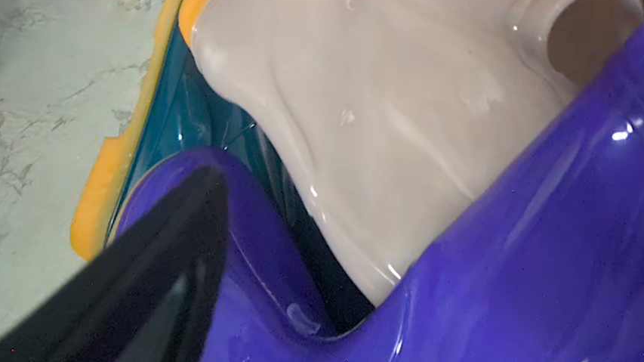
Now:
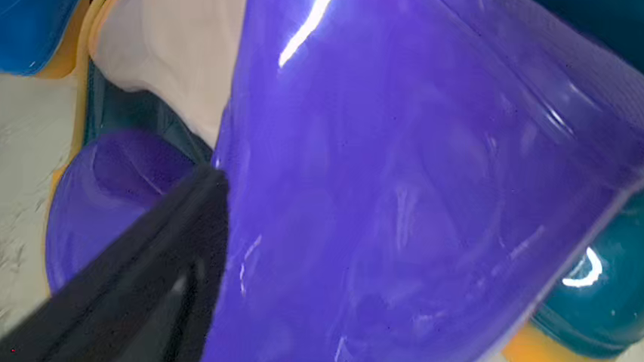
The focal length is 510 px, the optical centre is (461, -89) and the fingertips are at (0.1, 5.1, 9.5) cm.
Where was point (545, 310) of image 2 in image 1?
out of view
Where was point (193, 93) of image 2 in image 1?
[322, 173]
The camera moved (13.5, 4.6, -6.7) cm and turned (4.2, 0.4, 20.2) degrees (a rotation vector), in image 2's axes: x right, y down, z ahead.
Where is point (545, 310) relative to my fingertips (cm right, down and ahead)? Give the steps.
Match in image 1: out of view, so can't triangulate
Estimated depth: about 19.7 cm
Right of the camera: about 3.3 cm
Down from the camera: about 14.4 cm
From the fingertips = (right, down, depth) - fingertips = (3.3, 14.4, 19.7) - (0.1, 5.1, 9.5) = (3.2, 9.3, 10.2) cm
Would closing now pinch that exact spot? no
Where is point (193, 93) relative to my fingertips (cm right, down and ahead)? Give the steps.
Match in image 1: (322, 173)
Lens distortion: small
Without the rotation = (322, 173) rotated by (-4.2, -0.4, -20.2) degrees = (422, 257)
Shift in x = 422 - 193 = 229 px
Pixels from centre = 422 - 461 = -39 px
Depth = (focal length * move right - pixels from centre * move ahead) / shift = (510 * 13.5 - (-39) * (-6.7)) / 229 = (6885 - 261.3) / 229 = 6623.7 / 229 = 28.9 cm
Right of the camera: about -15.2 cm
Down from the camera: about 9.6 cm
From the fingertips = (right, down, depth) - fingertips = (-15.2, 9.6, 28.9) - (0.1, 5.1, 9.5) = (-15.3, 4.5, 19.4) cm
Would closing now pinch that exact spot? no
